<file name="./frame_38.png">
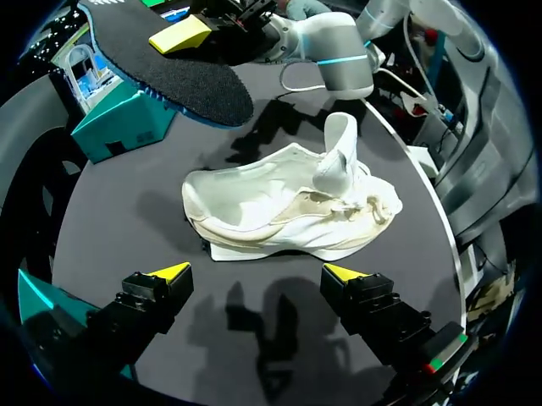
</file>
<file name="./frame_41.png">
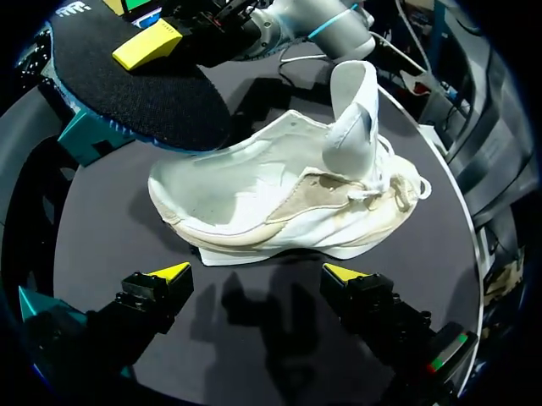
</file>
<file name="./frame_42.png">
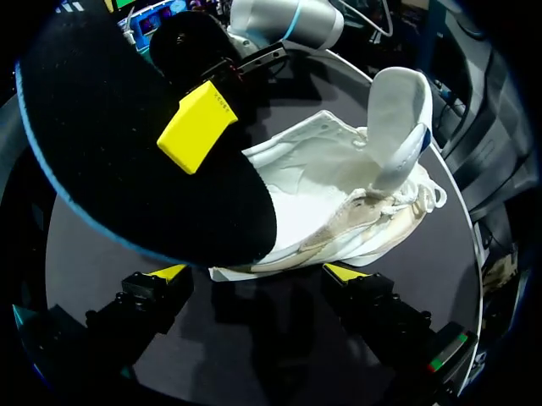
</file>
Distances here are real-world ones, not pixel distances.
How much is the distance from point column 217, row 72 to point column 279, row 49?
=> 49 mm
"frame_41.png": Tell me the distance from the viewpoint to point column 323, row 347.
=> 137 mm
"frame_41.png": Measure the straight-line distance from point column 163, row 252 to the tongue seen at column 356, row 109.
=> 244 mm
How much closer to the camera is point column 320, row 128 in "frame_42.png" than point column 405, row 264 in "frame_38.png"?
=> 102 mm
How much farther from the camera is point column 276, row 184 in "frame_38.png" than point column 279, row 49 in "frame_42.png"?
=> 119 mm
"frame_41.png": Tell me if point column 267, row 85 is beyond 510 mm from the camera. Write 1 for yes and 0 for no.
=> 0
